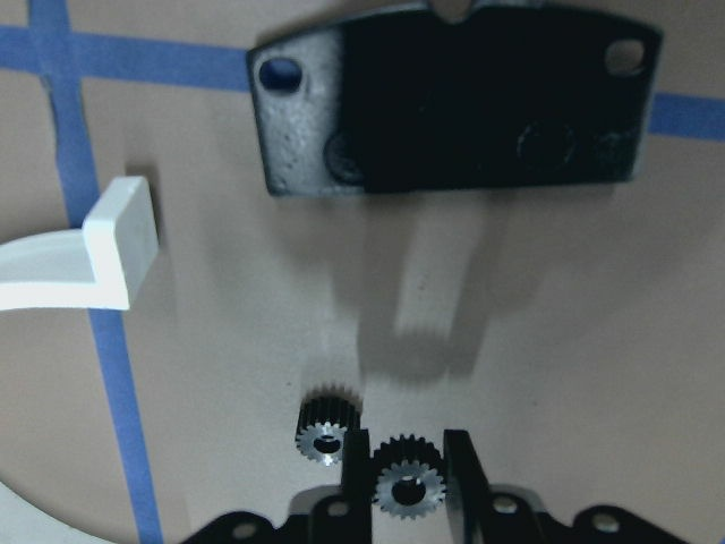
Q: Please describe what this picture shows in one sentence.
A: A black gripper holds a small toothed metal gear above a light brown surface marked with blue tape, where a similar gear, a dark flat plate with holes and a white curved object are also visible.
Q: Could you figure out which of point <460, 126> and the bearing gear at <408, 491> is farther away?
A: The bearing gear at <408, 491>
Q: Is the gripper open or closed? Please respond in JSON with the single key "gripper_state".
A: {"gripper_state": "closed"}
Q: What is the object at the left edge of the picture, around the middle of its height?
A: It is a smooth white object with a curved arm and a block-shaped end.
